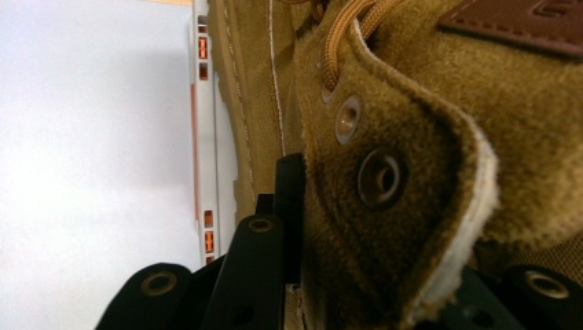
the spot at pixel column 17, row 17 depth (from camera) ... 10.9 inches
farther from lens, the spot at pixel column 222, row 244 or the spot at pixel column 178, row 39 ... the spot at pixel column 178, row 39
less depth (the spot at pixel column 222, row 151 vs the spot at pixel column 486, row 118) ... the spot at pixel column 486, row 118
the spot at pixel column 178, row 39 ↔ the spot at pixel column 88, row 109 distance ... 4.6 inches
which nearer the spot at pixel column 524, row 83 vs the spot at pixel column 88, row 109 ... the spot at pixel column 524, row 83
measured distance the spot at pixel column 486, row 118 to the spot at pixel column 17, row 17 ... 15.3 inches
